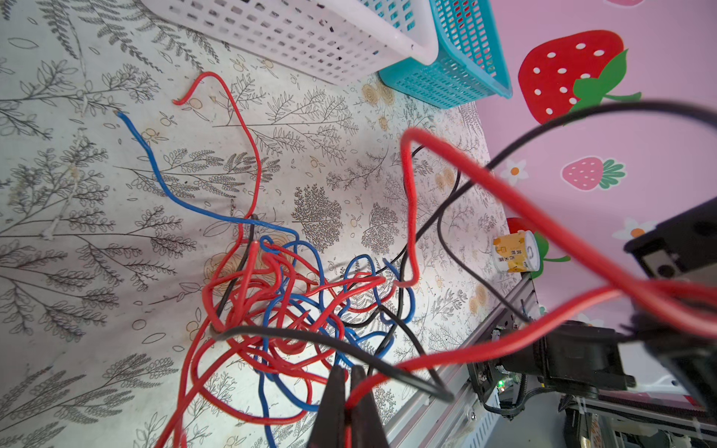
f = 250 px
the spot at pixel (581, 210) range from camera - 55.4 cm
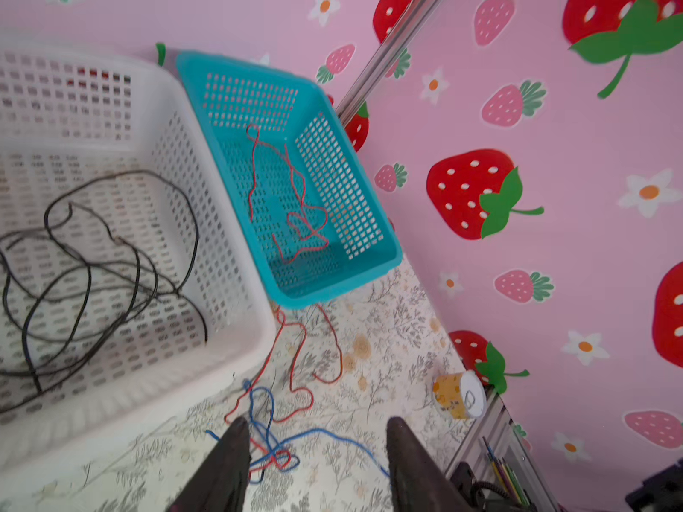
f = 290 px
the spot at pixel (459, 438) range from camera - 54.4 cm
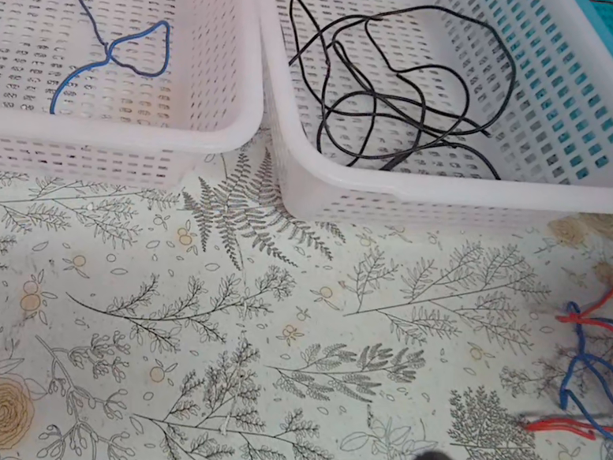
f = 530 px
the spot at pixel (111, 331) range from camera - 33.1 cm
